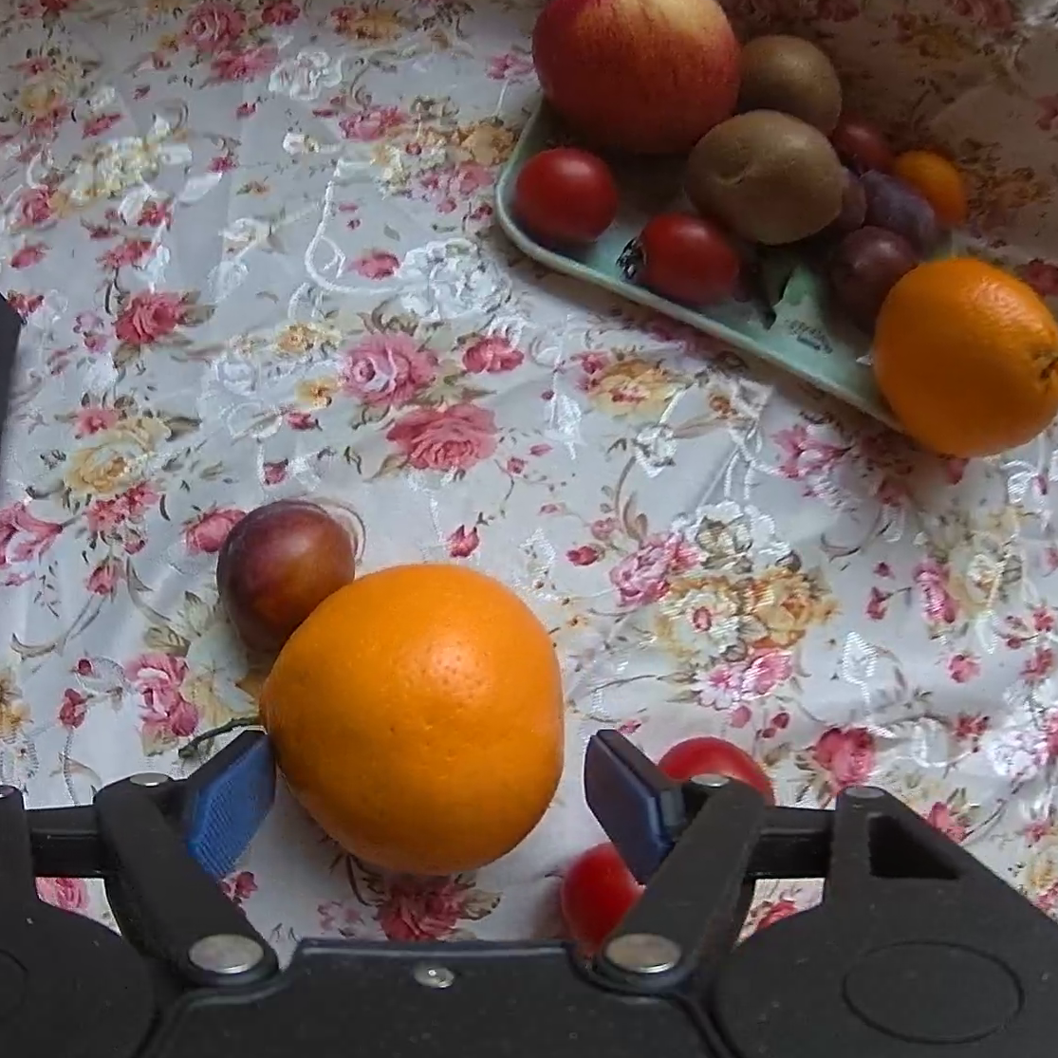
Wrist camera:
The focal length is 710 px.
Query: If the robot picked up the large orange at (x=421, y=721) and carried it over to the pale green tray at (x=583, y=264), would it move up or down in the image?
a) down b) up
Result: b
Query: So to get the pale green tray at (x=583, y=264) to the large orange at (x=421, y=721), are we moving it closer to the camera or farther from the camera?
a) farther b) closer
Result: b
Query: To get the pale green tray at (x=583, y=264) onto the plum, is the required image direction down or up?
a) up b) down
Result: b
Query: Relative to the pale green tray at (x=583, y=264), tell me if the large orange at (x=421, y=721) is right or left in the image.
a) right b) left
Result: b
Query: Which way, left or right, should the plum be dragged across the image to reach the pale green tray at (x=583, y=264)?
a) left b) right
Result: b
